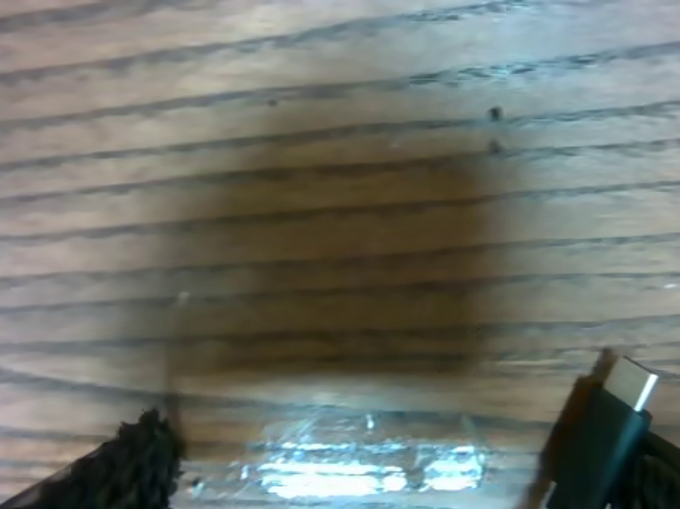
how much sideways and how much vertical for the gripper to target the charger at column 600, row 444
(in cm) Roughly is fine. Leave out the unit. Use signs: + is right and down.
[4, 0]

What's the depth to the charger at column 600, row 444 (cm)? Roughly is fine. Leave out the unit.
9

